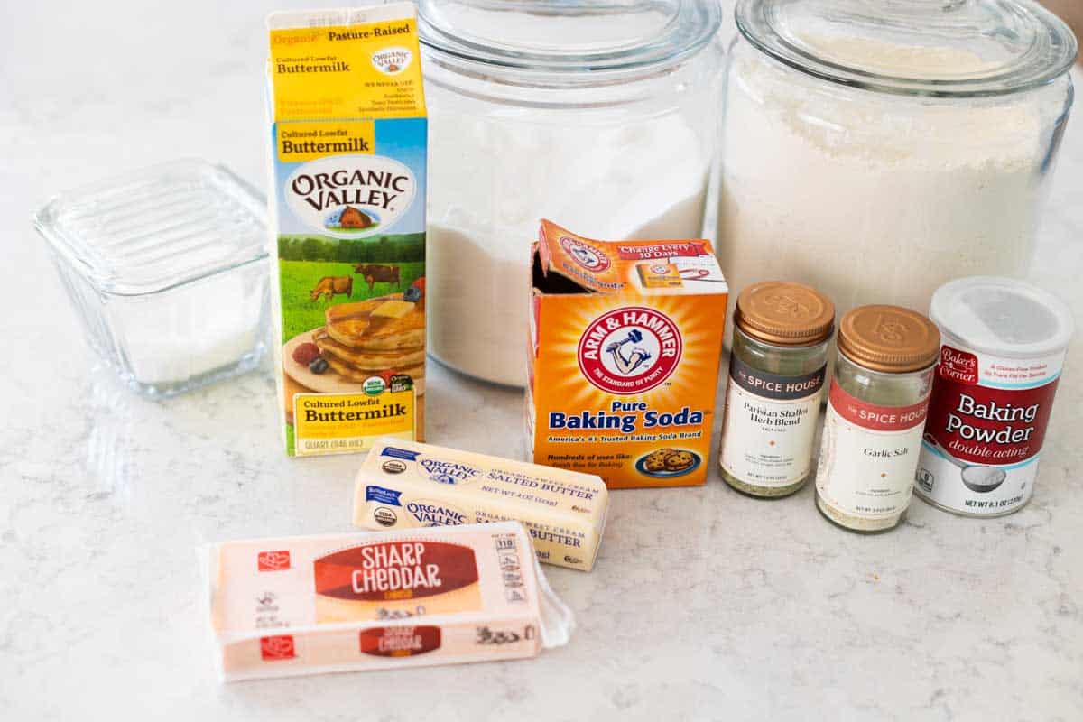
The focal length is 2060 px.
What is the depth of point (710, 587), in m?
0.89
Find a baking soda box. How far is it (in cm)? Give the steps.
Position in the image: (624, 357)
Endpoints: (617, 243), (630, 485)
Apparent size = √((630 - 617)² + (485 - 243)²) = 242 px
Real size ≈ 10.7 cm
Distance from the camera = focal length · real size / apparent size = 2060 · 10.7 / 242 = 91.1 cm
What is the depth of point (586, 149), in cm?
92.7
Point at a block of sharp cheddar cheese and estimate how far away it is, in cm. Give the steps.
Position in the image: (380, 600)
Endpoints: (211, 609), (552, 593)
Apparent size = √((552 - 211)² + (609 - 593)²) = 341 px
Real size ≈ 13.9 cm
Distance from the camera = focal length · real size / apparent size = 2060 · 13.9 / 341 = 84.0 cm
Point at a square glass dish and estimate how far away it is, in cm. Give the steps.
Position in the image: (166, 273)
Endpoints: (103, 184), (235, 374)
Apparent size = √((235 - 103)² + (374 - 184)²) = 231 px
Real size ≈ 11.1 cm
Distance from the camera = focal length · real size / apparent size = 2060 · 11.1 / 231 = 99.0 cm
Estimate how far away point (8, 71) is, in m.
1.26
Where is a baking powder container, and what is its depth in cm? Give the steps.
Position in the image: (991, 393)
Endpoints: (969, 514), (1011, 281)
Apparent size = √((1011 - 969)² + (514 - 281)²) = 237 px
Real size ≈ 10.5 cm
Distance from the camera = focal length · real size / apparent size = 2060 · 10.5 / 237 = 91.3 cm
